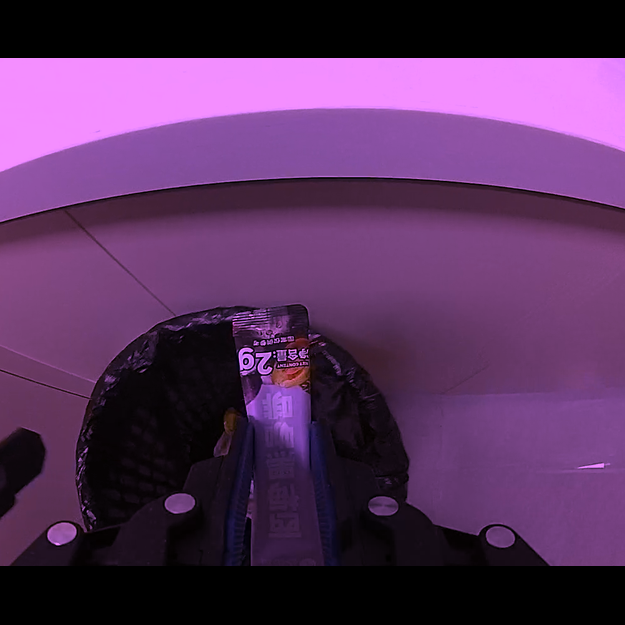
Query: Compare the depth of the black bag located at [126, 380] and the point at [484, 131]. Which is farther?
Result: the black bag located at [126, 380]
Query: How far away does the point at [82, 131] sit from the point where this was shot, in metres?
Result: 0.127 m
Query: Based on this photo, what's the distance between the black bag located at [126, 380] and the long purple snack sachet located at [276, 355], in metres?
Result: 0.246 m
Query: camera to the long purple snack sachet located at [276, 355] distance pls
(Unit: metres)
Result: 0.133 m
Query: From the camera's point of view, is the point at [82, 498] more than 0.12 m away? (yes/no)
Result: yes
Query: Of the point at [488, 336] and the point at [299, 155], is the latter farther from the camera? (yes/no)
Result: no
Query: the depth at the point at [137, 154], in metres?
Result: 0.134 m
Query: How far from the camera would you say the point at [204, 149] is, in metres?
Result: 0.135 m
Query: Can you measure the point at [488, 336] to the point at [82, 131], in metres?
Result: 0.404 m
